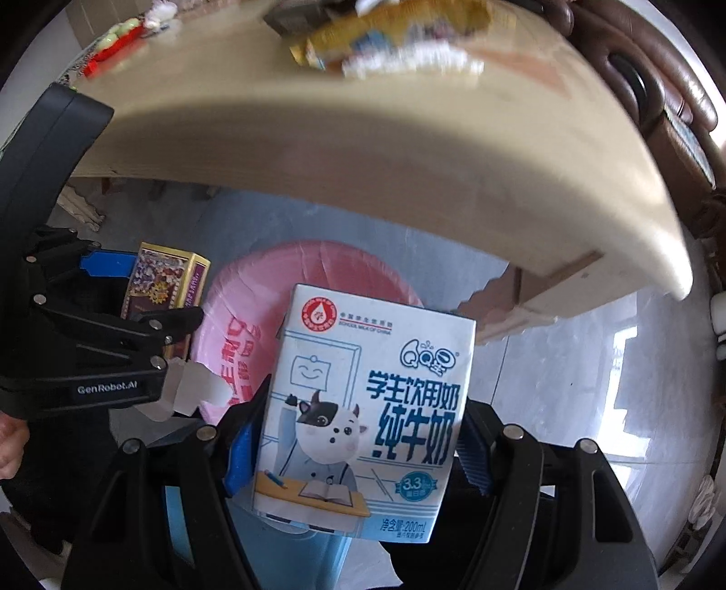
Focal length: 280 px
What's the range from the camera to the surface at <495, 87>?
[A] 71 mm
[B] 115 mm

B

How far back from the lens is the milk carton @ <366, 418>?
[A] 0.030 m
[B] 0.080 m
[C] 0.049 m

B

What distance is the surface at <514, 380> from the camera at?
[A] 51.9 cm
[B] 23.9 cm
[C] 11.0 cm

A

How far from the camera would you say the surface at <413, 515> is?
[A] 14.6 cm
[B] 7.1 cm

B

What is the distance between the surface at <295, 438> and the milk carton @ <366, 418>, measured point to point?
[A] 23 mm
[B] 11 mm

A

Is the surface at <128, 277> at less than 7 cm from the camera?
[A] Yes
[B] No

B

